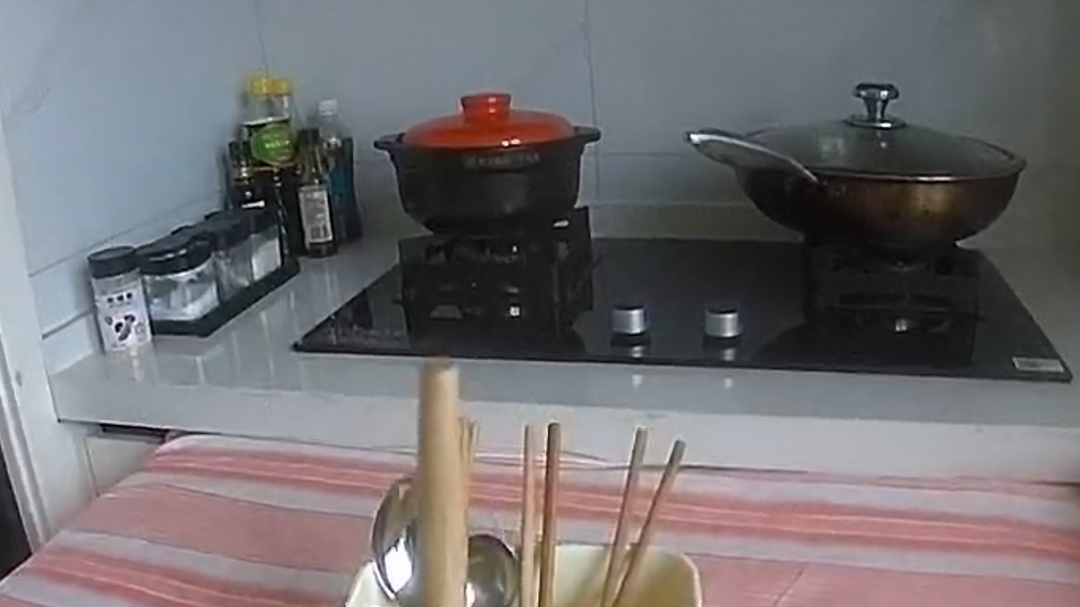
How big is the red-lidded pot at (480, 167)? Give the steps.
Real size: about 20.5 cm
Edges: (394, 164), (582, 157)
Size in pixels = sqrt((582 - 394)^2 + (164 - 157)^2) = 188 px
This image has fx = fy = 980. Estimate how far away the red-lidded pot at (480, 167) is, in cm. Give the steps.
Distance = focal length * real size / size in pixels = 980 * 20.5 / 188 = 106.9 cm
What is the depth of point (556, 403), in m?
0.81
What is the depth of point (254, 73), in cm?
135.3
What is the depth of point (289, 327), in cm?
105.6
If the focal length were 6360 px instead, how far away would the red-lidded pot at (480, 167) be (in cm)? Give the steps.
Distance = focal length * real size / size in pixels = 6360 * 20.5 / 188 = 693.5 cm
